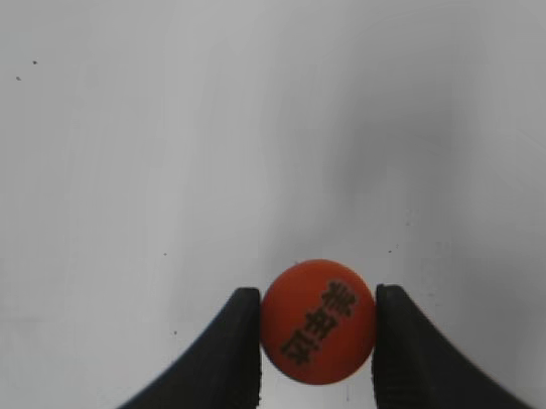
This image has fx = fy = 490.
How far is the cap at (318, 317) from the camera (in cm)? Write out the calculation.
Real size ≈ 3.0 cm
Edge pixels: (318, 260), (318, 385)
Size in the image = 385 - 260 = 125 px
Distance = focal length × real size / size in the image = 490 × 3.0 / 125 = 11.8 cm
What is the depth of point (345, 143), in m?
0.19
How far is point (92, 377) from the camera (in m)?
0.18
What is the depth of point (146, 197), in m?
0.19
